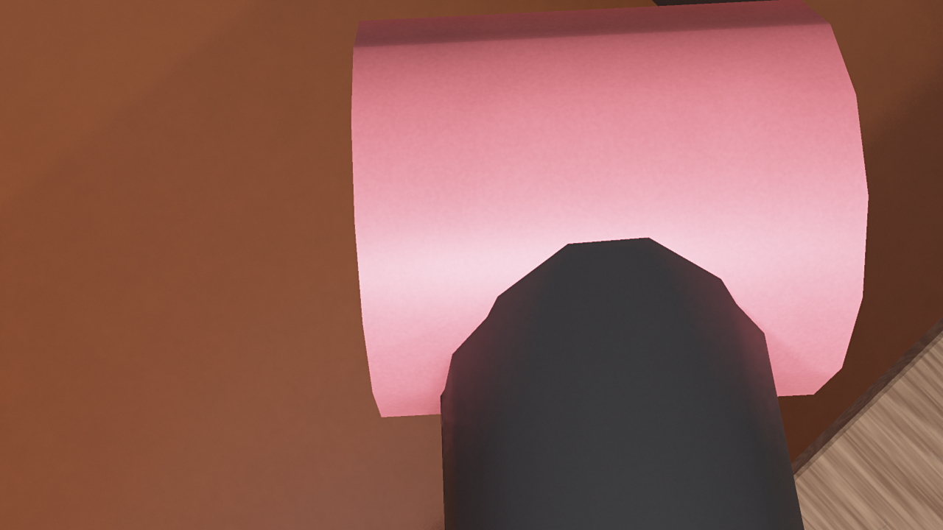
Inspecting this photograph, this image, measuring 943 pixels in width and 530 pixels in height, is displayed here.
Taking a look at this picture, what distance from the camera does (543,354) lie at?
0.162 m

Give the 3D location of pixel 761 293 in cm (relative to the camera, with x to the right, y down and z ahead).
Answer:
(4.7, 0.5, 17.2)

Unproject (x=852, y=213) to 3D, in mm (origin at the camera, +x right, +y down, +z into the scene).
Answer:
(61, -8, 168)

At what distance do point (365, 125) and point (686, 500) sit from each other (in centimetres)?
7.6

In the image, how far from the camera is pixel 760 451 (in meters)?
0.158

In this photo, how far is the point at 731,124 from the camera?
170 millimetres

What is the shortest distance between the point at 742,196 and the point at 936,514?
0.423 meters

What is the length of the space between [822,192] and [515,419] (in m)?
0.061

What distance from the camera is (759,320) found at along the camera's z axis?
0.175m

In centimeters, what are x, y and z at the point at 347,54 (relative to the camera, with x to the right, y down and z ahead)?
(-17.8, -30.2, 150.5)

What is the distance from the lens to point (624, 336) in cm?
16.0

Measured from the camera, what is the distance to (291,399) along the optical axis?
1.416 meters

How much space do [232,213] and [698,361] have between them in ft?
4.448

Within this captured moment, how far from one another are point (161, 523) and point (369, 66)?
1.325m

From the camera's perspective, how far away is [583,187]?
0.551 feet

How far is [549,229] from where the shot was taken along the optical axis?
0.551 ft

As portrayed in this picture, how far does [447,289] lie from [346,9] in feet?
4.623

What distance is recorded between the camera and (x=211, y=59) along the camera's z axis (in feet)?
4.934
